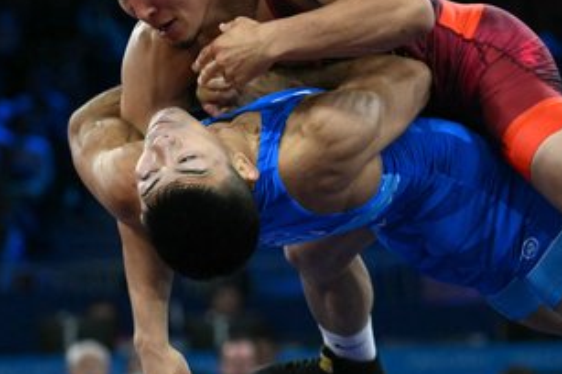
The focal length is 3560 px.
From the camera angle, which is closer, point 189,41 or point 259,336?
point 189,41

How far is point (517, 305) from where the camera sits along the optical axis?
7957 mm

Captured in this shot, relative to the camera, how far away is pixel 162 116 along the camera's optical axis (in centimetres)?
678

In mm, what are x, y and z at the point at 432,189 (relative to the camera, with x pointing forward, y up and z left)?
(7424, -6, -317)

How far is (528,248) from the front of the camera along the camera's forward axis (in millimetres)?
7584

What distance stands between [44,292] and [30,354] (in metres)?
0.73

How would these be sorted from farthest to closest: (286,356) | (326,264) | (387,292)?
1. (387,292)
2. (286,356)
3. (326,264)

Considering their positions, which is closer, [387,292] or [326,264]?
[326,264]

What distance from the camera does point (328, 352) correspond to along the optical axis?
9238 millimetres

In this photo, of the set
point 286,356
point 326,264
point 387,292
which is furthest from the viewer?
point 387,292

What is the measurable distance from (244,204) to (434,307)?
14.6 meters

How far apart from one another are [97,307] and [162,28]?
1309 centimetres

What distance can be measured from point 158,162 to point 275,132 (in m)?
0.48

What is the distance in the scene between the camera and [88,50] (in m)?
29.9

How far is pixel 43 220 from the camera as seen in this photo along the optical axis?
25564mm

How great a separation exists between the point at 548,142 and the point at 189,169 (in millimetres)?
1210

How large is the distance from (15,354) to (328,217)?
556 inches

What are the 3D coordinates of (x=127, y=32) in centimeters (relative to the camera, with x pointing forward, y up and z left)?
(3104, 135, 134)

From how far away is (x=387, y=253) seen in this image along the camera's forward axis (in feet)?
73.6

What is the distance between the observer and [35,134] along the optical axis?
87.3ft

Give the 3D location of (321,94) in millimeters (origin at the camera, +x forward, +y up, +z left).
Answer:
(7082, 184, -80)

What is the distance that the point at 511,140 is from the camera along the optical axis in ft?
24.5

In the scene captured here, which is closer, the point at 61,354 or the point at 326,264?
the point at 326,264
